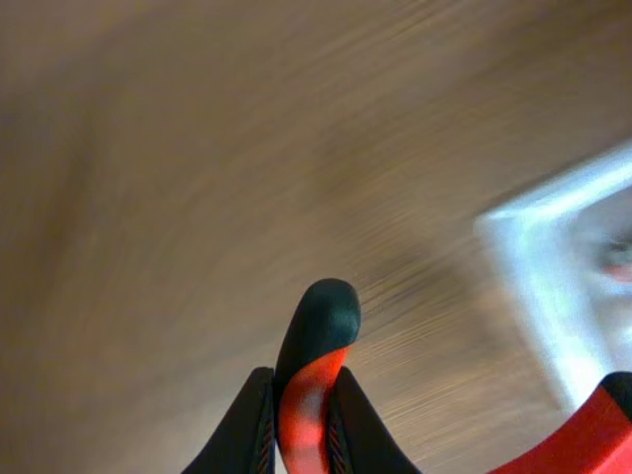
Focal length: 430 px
Checking: how far is point <150, 315> from my camera right now?
316 millimeters

Need depth of point <166, 145> from the camera.
304 millimeters

Would you say point <529, 310> sits under 600 millimeters away from the camera?
yep

Need depth of point <80, 349> from the camera.
322 millimeters

Point <156, 412> — depth?
324 millimeters

depth from camera for point <211, 109>
300 millimeters

